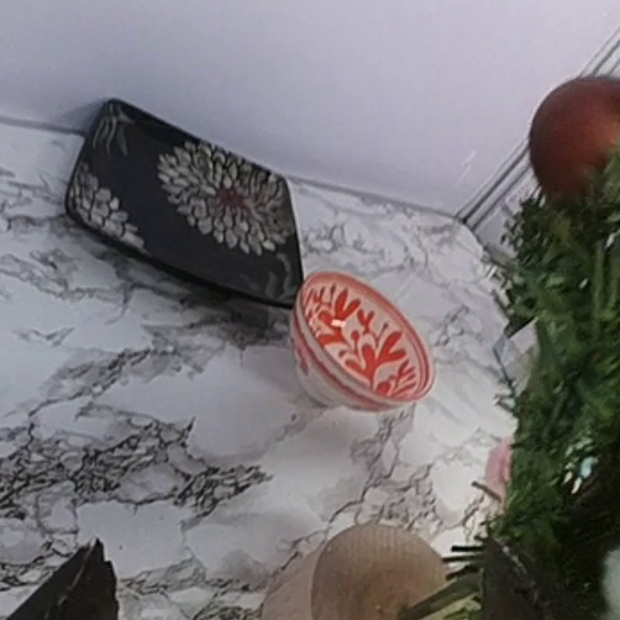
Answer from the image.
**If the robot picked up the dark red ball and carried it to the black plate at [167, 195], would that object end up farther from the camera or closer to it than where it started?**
farther

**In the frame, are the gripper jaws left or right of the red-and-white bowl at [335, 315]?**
left

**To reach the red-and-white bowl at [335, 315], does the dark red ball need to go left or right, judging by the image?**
left

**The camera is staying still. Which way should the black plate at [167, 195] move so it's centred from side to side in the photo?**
right

